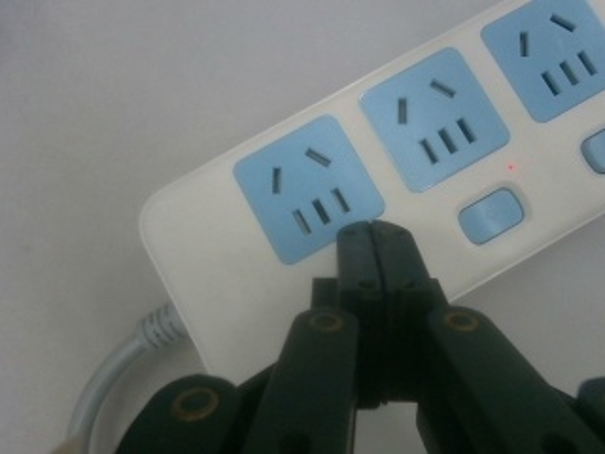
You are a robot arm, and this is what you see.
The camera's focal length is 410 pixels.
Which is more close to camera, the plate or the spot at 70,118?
not in view

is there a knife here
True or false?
false

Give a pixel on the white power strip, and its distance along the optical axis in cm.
539,190, 11.3 centimeters

